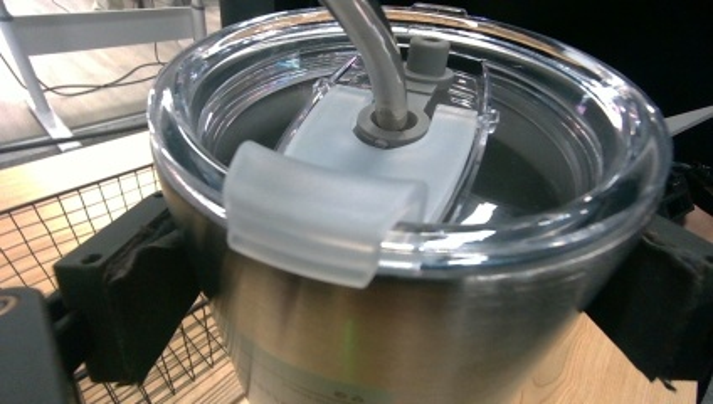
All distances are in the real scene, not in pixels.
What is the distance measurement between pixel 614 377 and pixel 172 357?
1.081 ft

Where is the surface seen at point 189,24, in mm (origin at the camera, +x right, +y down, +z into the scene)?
(-856, -909, 1853)

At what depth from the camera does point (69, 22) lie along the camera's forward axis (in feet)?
4.802

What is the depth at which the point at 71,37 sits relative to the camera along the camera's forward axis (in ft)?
4.913

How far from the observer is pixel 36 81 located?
145.9 centimetres

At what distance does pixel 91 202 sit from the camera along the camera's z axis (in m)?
0.355

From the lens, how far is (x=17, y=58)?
1.389m

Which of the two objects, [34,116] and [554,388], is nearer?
[554,388]

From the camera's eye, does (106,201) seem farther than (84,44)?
No

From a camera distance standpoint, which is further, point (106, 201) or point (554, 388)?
point (106, 201)

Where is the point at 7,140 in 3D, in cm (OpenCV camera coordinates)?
(-133.7, -23.6, 138.9)

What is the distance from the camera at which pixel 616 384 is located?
276mm

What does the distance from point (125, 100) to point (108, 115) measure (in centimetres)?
16.5

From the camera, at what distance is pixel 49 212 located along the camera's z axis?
0.338 meters

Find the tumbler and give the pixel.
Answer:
(396,278)

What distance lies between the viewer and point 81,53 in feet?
6.828

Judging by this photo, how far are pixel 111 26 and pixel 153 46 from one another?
71.3 cm

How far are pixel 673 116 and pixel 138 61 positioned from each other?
2.474 m
